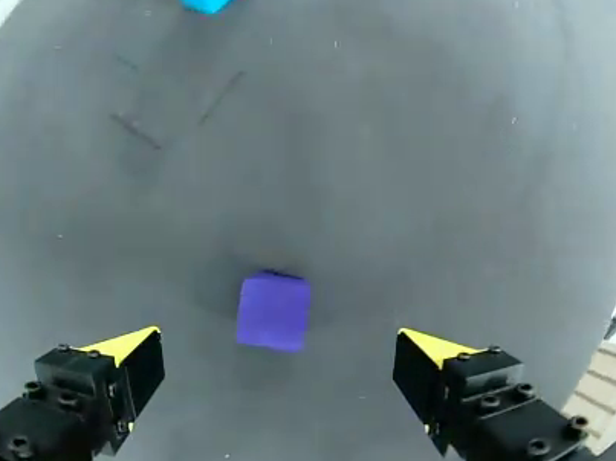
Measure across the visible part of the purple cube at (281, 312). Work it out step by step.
Physical span ≈ 3.1 cm
Edge pixels: (239, 305), (309, 317)
Apparent span = √((309 - 239)² + (317 - 305)²) = 71 px
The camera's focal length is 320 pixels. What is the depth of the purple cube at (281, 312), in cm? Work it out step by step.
Distance from the camera = focal length · physical span / apparent span = 320 · 3.1 / 71 = 14.0 cm
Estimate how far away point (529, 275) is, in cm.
14.9
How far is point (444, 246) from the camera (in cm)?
15.8
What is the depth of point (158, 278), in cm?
17.2
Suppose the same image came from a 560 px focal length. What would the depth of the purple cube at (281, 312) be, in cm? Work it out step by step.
Distance from the camera = focal length · physical span / apparent span = 560 · 3.1 / 71 = 24.5 cm
